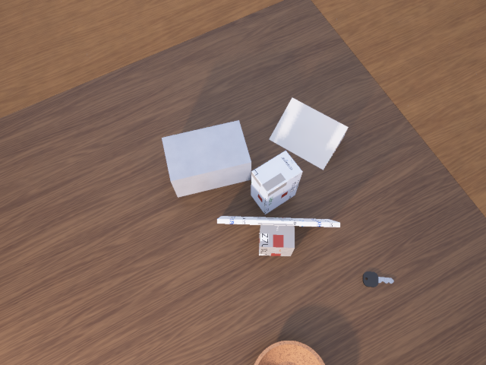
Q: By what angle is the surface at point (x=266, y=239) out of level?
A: 0 degrees.
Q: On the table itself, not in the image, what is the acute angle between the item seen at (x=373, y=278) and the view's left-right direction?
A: 5 degrees.
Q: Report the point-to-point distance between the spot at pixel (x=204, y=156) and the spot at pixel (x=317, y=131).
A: 0.196 metres.
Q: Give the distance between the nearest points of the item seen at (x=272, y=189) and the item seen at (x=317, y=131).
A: 0.048 metres.
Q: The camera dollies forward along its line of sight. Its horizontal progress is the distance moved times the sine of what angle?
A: 23 degrees.
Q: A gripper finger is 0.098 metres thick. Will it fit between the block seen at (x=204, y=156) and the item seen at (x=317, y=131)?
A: No.
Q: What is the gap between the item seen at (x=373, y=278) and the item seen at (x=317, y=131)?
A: 0.174 metres.
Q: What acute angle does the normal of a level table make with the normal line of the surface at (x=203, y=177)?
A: 89 degrees.
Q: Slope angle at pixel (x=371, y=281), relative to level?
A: 1 degree.
